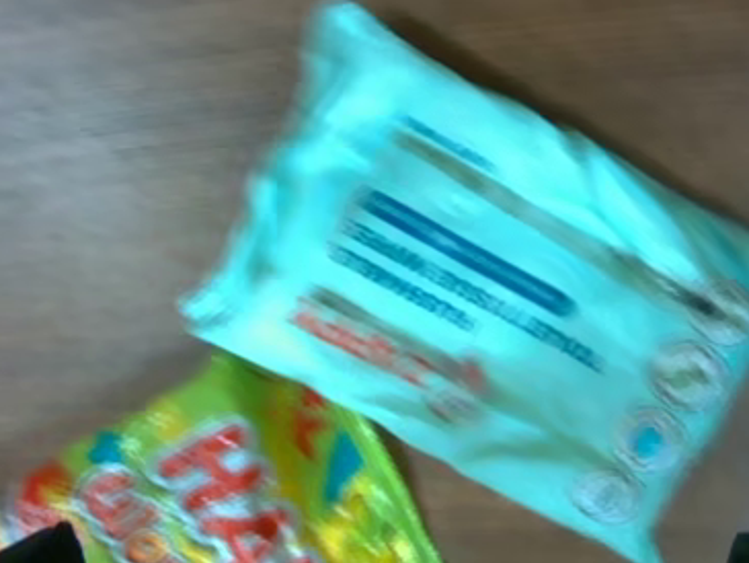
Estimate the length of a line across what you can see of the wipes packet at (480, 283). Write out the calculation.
Actual size ≈ 11.2 cm
Edges: (265, 164), (722, 416)
Apparent size = √((722 - 265)² + (416 - 164)²) = 522 px
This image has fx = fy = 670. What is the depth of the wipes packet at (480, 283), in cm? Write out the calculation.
Distance from the camera = focal length · actual size / apparent size = 670 · 11.2 / 522 = 14.4 cm
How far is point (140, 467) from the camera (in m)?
0.162
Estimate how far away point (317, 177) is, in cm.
14.0
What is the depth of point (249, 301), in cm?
15.0
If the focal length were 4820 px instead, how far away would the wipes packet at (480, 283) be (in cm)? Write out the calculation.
Distance from the camera = focal length · actual size / apparent size = 4820 · 11.2 / 522 = 103.4 cm
